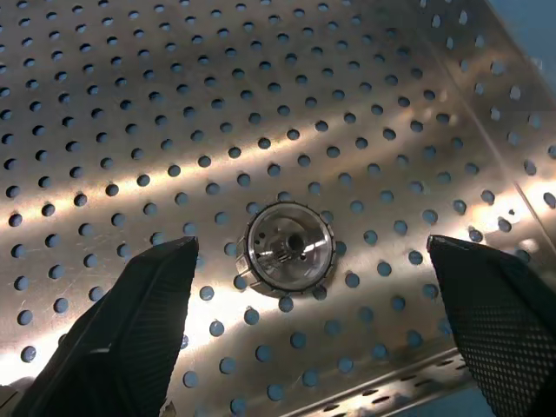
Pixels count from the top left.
What's the straight distance from point (306, 211) over to point (363, 140)? Report lengths in metres. Return JSON.
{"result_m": 0.061}
Which of point (278, 367) and point (200, 69) is at the front, depth-wise? Return JSON.
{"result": "point (278, 367)"}
Who's closer to the camera, point (224, 294) or point (363, 140)? Return JSON.
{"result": "point (224, 294)"}
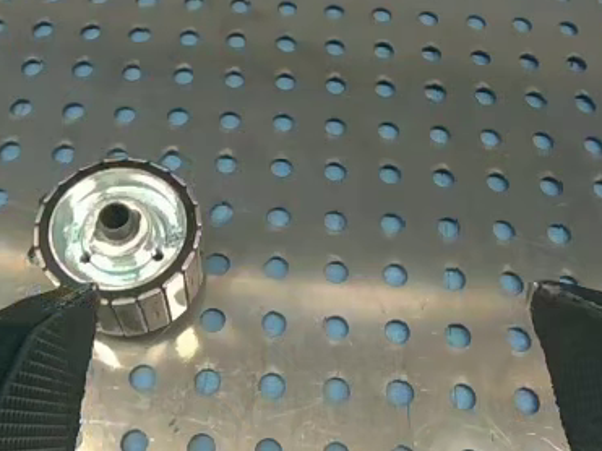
What's the straight distance from point (127, 335) over to point (292, 146)? Report lengths in metres. Return JSON.
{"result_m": 0.086}
Which of point (224, 276) and point (51, 313) is at the front, depth-wise? Return JSON.
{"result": "point (51, 313)"}
Who's closer to the camera, point (292, 146) or point (127, 335)? Return JSON.
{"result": "point (127, 335)"}
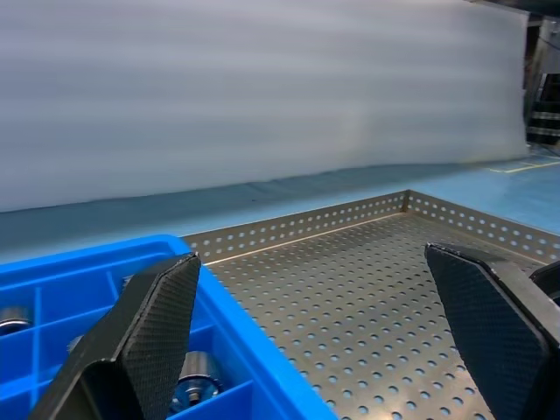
What's the straight distance from point (442, 248) over to point (479, 31)? Report lengths in metres. Return JSON.
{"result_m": 1.026}
Which of point (417, 297) and point (442, 248) is at the front, depth-wise? Return JSON.
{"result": "point (442, 248)"}
Who's closer to the camera, point (451, 67) or point (402, 269)? Return JSON.
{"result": "point (402, 269)"}
